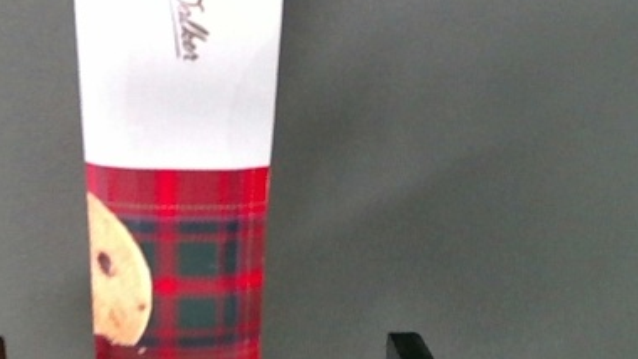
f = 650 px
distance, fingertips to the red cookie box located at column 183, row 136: 59 mm
